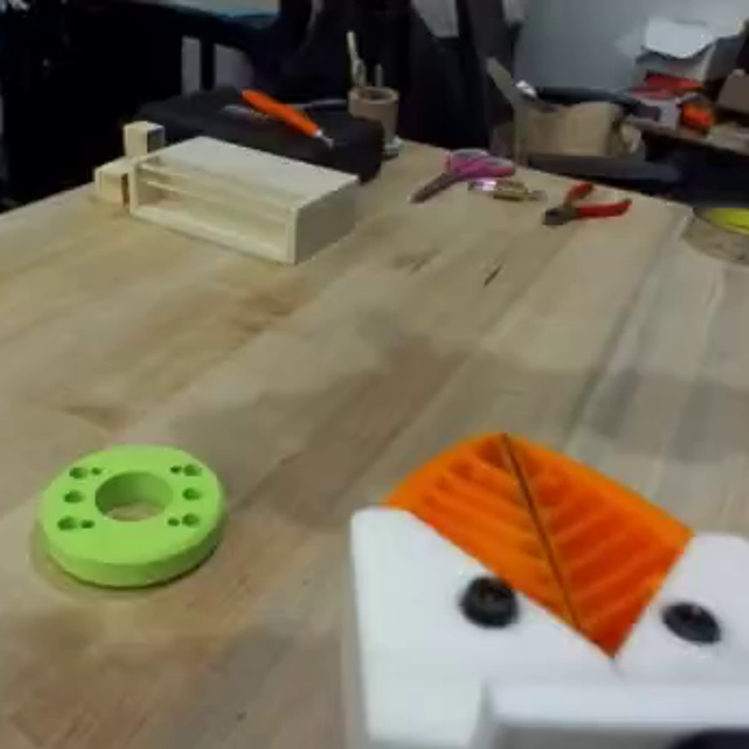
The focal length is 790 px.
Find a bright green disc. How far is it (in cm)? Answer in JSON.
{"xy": [130, 511], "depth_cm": 40.5}
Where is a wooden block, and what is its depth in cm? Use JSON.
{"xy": [265, 204], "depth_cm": 67.2}
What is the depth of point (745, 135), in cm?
189.5
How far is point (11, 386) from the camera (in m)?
0.496
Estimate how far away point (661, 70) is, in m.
2.147
